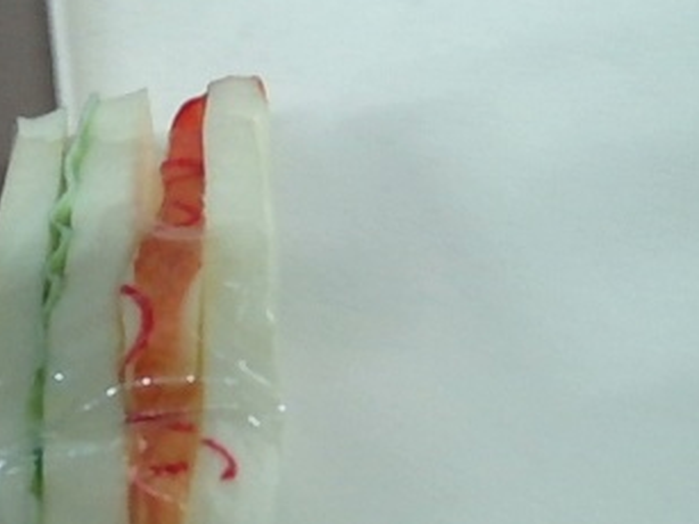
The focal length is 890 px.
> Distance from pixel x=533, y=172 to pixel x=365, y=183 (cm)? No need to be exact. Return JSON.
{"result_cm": 5}
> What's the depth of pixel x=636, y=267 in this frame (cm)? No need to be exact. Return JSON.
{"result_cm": 25}
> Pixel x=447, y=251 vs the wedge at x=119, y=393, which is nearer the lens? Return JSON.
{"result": "wedge at x=119, y=393"}
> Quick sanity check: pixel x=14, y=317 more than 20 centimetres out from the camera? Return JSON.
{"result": false}
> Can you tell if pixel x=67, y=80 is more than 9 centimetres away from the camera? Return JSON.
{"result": true}
